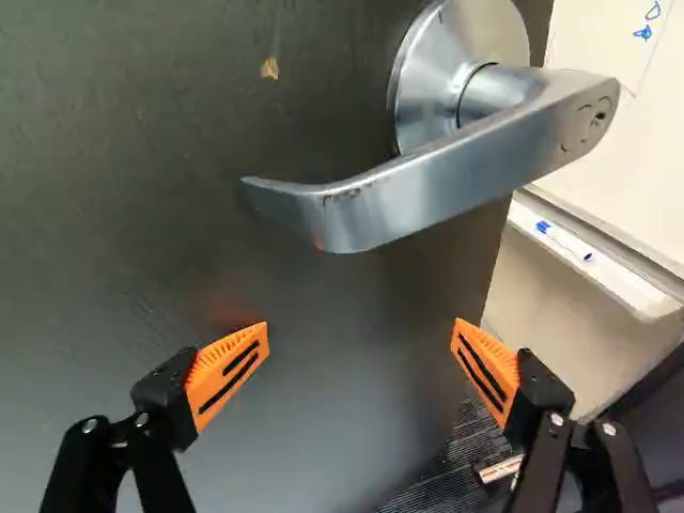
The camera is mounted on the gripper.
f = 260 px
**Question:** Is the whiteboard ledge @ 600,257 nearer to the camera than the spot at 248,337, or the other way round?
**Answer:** The spot at 248,337

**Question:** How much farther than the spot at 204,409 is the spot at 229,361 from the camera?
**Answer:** 0.9 inches

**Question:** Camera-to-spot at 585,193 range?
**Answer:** 18.6 inches

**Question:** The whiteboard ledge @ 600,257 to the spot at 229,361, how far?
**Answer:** 23.1 inches

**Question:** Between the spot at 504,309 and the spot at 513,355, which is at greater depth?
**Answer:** The spot at 504,309

